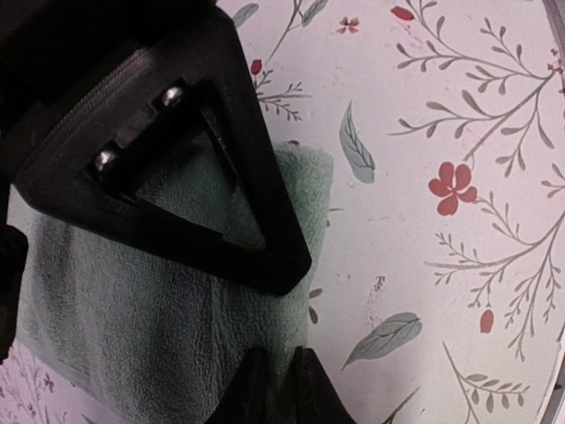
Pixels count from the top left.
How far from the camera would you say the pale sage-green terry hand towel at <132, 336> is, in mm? 107 millimeters
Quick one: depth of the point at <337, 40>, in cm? 11.3 centimeters
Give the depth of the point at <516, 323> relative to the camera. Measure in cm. 7.9 centimeters
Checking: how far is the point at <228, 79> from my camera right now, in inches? 2.6 inches
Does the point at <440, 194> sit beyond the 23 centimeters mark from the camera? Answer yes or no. no
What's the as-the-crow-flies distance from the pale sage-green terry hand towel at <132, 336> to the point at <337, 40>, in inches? 5.9 inches
